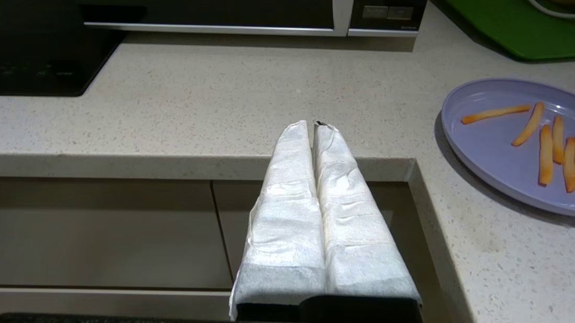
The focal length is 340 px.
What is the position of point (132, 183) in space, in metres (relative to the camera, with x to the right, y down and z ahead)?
(-0.173, 0.025, 0.372)

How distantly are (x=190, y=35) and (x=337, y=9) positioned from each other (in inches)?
8.58

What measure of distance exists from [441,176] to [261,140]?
179 mm

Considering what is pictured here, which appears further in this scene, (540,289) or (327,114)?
(327,114)

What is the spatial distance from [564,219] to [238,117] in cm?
31.6

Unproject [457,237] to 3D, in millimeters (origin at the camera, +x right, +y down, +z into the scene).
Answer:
(140, 63, 282)

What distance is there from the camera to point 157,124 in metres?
0.37

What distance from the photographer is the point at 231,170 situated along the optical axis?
0.35m

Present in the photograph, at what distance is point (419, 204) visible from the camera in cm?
32.4

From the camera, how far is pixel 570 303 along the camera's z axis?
9.74 inches

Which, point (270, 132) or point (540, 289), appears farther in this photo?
point (270, 132)

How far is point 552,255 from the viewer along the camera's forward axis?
0.887 ft

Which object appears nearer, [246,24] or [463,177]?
[463,177]

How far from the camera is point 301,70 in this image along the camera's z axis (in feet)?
1.41

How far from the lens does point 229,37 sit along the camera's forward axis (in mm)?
489

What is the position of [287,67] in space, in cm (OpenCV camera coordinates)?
(0.0, -12.1, 43.3)

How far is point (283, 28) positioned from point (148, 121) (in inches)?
8.59

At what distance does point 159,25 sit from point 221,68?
0.12 metres

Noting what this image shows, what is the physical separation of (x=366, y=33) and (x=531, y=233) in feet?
1.00

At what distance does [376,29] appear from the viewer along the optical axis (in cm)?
45.3

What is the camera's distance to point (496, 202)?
0.30m
